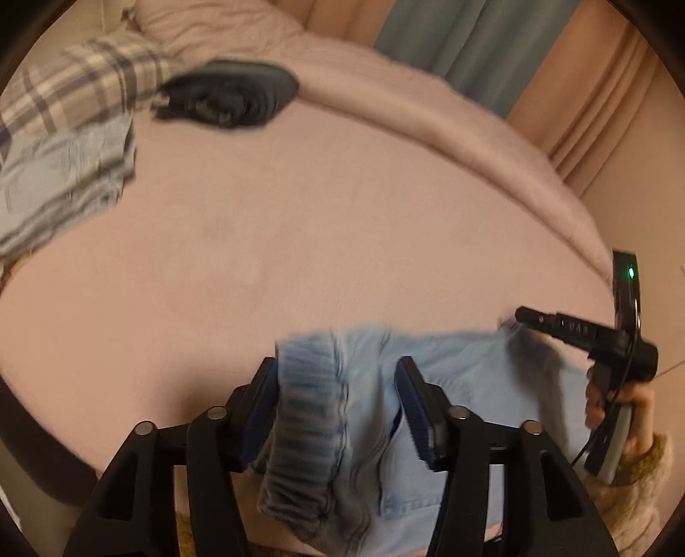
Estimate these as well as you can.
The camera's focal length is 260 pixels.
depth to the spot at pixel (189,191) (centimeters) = 25.0
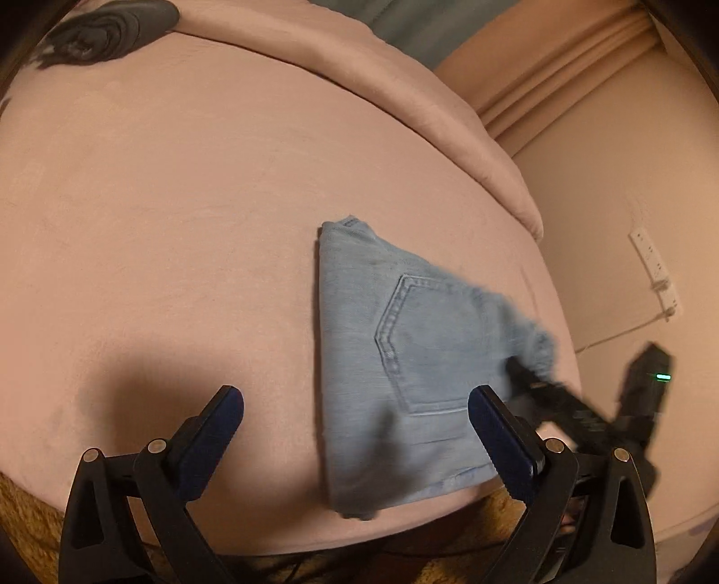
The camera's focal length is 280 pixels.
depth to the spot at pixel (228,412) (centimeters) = 8.9
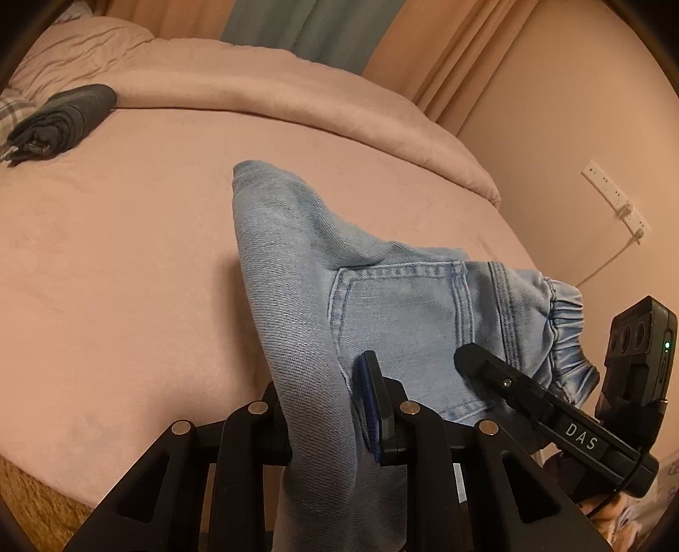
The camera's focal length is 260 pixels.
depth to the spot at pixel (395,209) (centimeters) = 41.0
